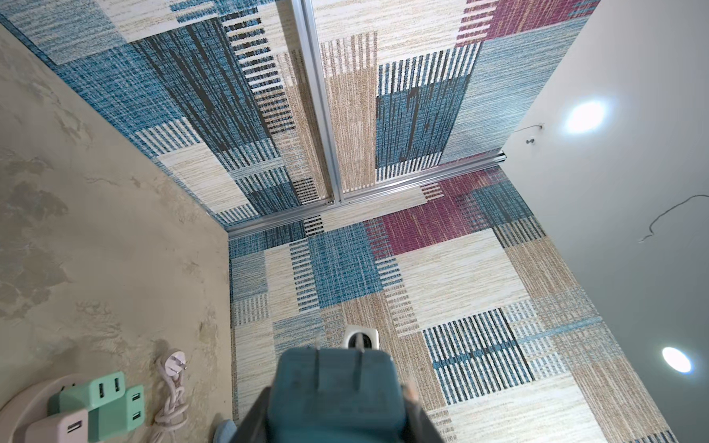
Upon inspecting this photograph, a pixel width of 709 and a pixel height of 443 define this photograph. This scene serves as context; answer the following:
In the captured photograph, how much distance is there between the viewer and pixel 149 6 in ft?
1.101

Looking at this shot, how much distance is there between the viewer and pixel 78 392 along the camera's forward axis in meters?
0.263

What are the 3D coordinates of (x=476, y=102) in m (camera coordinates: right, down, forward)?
(0.297, -0.273, 0.662)

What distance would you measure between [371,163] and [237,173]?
36.2cm

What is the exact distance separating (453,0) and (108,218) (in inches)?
25.32

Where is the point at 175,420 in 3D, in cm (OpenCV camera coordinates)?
(-30.0, 31.1, 43.7)

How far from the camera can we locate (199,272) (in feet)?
2.058

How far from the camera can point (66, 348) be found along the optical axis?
11.86 inches

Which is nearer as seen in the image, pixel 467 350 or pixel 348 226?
pixel 467 350

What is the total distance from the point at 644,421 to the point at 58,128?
118.3 cm

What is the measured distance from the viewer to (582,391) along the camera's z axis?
63.9 centimetres

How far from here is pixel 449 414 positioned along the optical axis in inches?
25.10

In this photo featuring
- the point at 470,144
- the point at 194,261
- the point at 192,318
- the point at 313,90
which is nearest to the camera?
the point at 313,90

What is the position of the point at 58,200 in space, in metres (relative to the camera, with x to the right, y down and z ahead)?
(-0.394, -0.026, 0.330)

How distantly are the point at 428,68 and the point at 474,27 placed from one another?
0.095 meters

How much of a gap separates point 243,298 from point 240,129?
478mm

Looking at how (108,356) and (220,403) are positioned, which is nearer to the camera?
(108,356)

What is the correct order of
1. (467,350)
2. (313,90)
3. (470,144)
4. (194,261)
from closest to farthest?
(313,90) → (194,261) → (467,350) → (470,144)

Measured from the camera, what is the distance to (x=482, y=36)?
0.505m

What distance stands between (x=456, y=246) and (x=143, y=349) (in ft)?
2.470

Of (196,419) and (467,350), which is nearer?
(196,419)

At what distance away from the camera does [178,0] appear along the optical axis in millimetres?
338

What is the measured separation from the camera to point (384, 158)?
0.757 m
